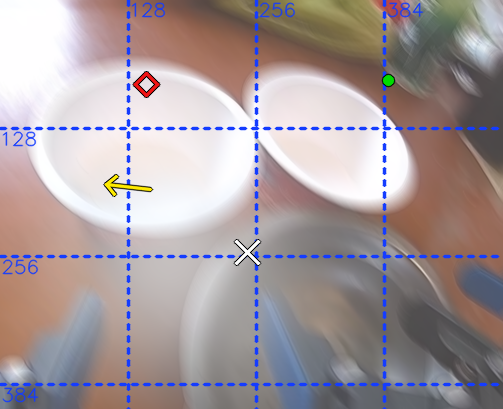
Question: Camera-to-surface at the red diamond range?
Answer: The surface at the red diamond sits about 19.5 centimetres away.

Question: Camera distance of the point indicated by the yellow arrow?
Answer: The depth is 19.7 centimetres.

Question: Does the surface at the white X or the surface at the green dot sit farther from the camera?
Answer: Farther: the surface at the green dot

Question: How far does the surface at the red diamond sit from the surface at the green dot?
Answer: Looks like 29.8 centimetres.

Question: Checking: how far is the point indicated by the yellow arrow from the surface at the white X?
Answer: I get 9.4 centimetres.

